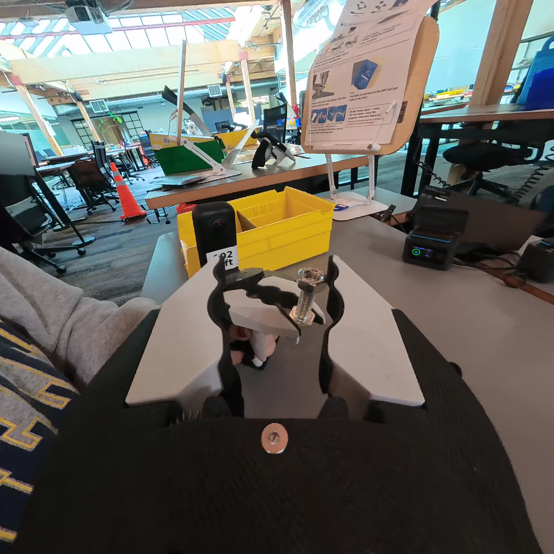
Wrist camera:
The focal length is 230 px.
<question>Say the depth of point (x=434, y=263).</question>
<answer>Close to 39.8 centimeters.</answer>
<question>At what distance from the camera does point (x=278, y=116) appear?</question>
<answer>Its depth is about 218.5 centimeters.</answer>
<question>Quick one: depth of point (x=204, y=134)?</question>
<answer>199.2 centimeters from the camera.</answer>
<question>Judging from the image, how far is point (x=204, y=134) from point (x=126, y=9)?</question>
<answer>It comes to 443.6 centimeters.</answer>
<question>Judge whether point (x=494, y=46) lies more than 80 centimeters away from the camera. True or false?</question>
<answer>True</answer>
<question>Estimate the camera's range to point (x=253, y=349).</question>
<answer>Roughly 20.9 centimeters from the viewpoint.</answer>
